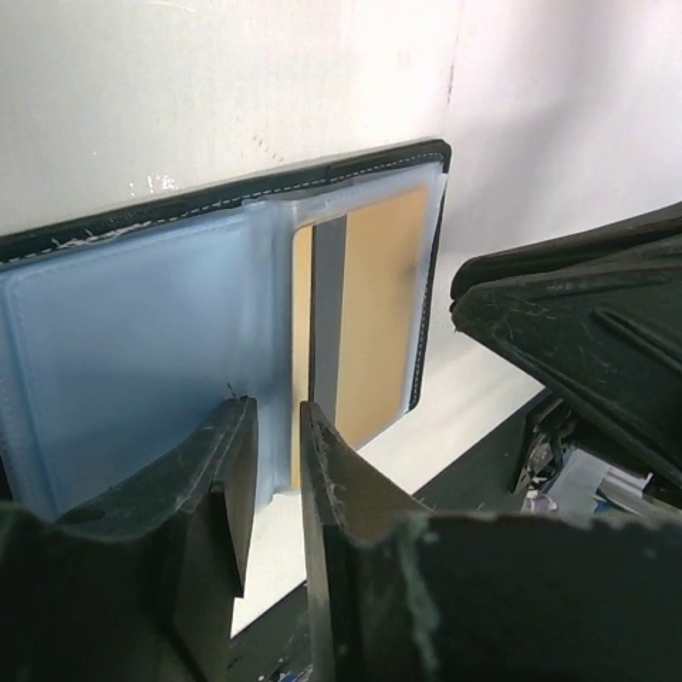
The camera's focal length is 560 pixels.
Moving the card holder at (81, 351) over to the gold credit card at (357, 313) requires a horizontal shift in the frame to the right.
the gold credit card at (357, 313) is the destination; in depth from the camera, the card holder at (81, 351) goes farther
